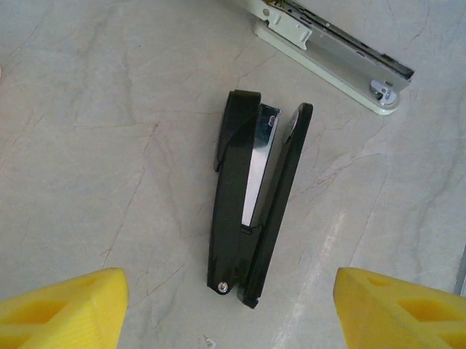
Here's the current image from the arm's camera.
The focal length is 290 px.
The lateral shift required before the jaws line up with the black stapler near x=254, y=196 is 18mm right.
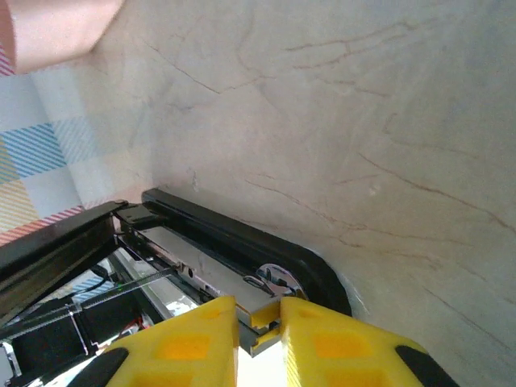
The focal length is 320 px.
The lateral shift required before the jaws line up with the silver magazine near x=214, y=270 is 17mm left.
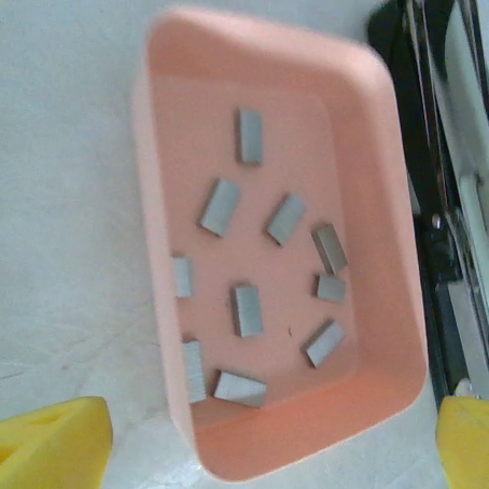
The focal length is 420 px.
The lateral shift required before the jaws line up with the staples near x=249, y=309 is 11mm left.
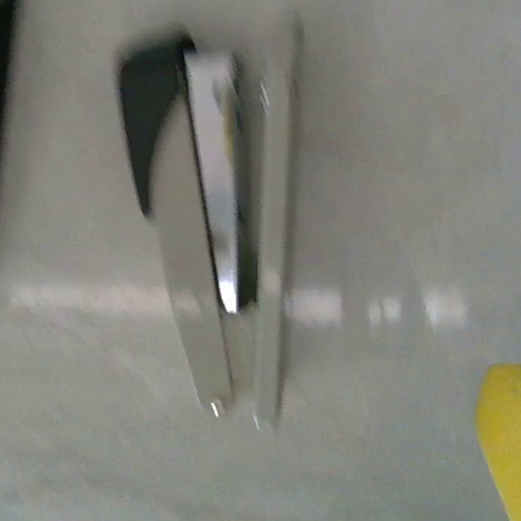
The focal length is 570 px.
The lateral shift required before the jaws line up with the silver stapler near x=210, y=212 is 9mm right.
